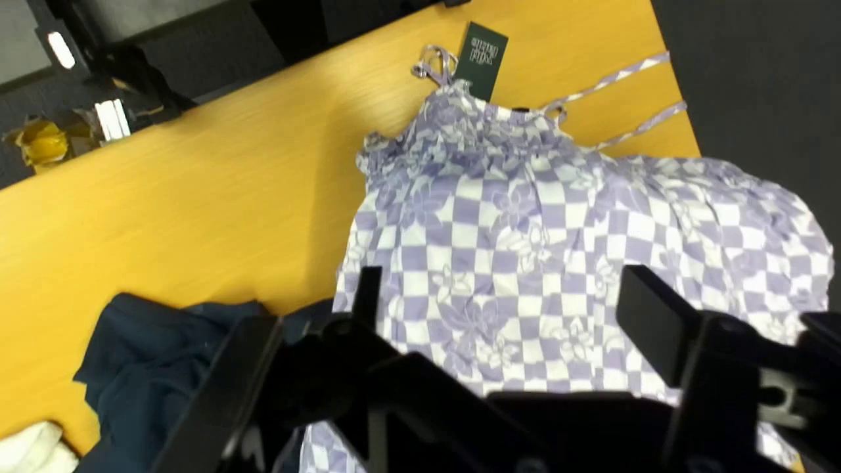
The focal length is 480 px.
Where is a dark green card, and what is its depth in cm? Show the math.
Position in the image: (483, 48)
Endpoints: (459, 55), (498, 67)
Size in the image = √((498 − 459)² + (67 − 55)²) = 41 px
Real size ≈ 3.8 cm
Distance = focal length × real size ÷ size in the image = 480 × 3.8 ÷ 41 = 44.5 cm
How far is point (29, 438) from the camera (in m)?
0.405
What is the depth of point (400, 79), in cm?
43.0
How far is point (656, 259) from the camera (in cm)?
29.2
